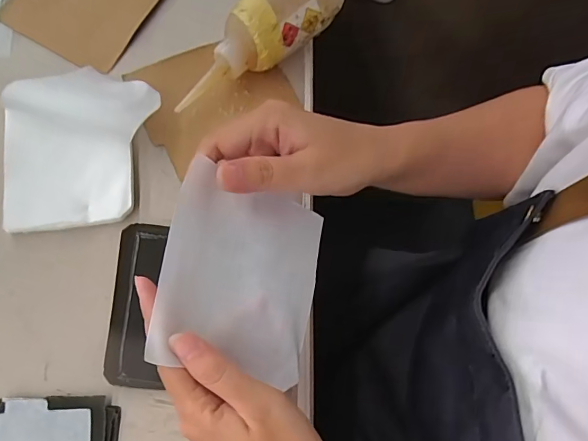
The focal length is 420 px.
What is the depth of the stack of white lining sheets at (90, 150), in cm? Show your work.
Endpoints: (82, 68), (82, 226)
True span ≈ 13.4 cm
Span in the image = 226 − 68 = 158 px
Depth = focal length × true span ÷ span in the image = 420 × 13.4 ÷ 158 = 35.6 cm
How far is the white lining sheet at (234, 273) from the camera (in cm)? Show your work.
Endpoints: (203, 155), (161, 367)
True span ≈ 13.5 cm
Span in the image = √((203 − 161)² + (367 − 155)²) = 216 px
Depth = focal length × true span ÷ span in the image = 420 × 13.5 ÷ 216 = 26.2 cm
